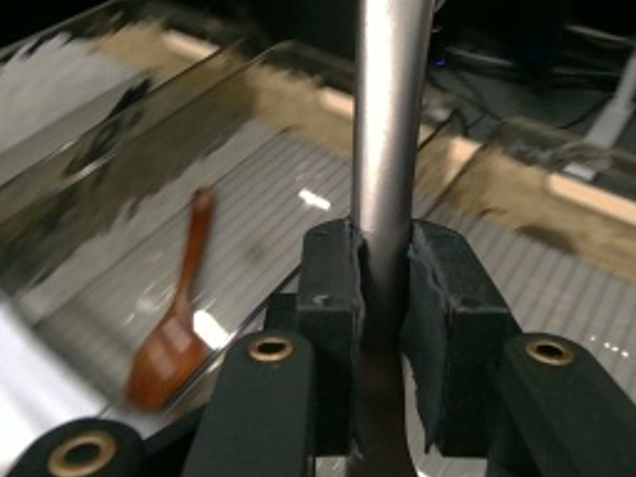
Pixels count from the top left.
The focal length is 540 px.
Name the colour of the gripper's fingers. The gripper's fingers are black.
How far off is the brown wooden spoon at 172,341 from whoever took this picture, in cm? 29.5 centimetres
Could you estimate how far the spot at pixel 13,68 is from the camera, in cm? 43.4 centimetres
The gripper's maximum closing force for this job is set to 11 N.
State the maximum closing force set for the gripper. The maximum closing force is set to 11 N.
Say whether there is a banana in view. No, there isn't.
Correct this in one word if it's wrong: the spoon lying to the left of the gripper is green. Brown
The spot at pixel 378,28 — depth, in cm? 9.1 centimetres
